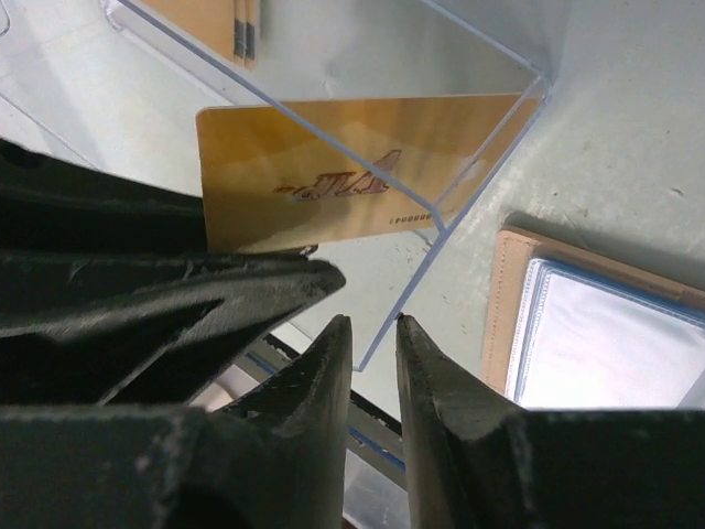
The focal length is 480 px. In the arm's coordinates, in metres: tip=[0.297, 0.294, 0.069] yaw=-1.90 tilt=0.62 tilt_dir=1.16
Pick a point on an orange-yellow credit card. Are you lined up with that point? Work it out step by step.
Orange-yellow credit card: at (291, 197)
Where the gripper would land, going straight down: (451, 232)
Gap right in the image ≈ -0.017 m
Gap up in the image ≈ 0.049 m
Image right, in the arm's axes = (cos(yaw), sin(yaw)) = (cos(-1.90), sin(-1.90)) = (-0.323, -0.946)
Image up, in the arm's axes = (-sin(yaw), cos(yaw)) = (0.946, -0.323)
Move = gap right * image right + gap up * image up = -0.017 * (-0.323, -0.946) + 0.049 * (0.946, -0.323) = (0.052, 0.000) m
New position = tip + move = (0.297, 0.294) + (0.052, 0.000) = (0.349, 0.294) m
Distance to move = sqrt(0.052^2 + 0.000^2) = 0.052 m
Lined up (within 0.02 m)? 0.052 >= 0.02, so no
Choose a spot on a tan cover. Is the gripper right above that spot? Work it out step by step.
Tan cover: at (521, 245)
Where the gripper would land, going straight down: (451, 232)
Gap right in the image ≈ 0.025 m
Gap up in the image ≈ 0.004 m
Image right, in the arm's axes = (cos(yaw), sin(yaw)) = (cos(-1.90), sin(-1.90)) = (-0.323, -0.946)
Image up, in the arm's axes = (-sin(yaw), cos(yaw)) = (0.946, -0.323)
Move = gap right * image right + gap up * image up = 0.025 * (-0.323, -0.946) + 0.004 * (0.946, -0.323) = (-0.004, -0.025) m
New position = tip + move = (0.297, 0.294) + (-0.004, -0.025) = (0.293, 0.269) m
Distance to move = sqrt((-0.004)^2 + (-0.025)^2) = 0.025 m
Lined up (within 0.02 m)? 0.025 >= 0.02, so no
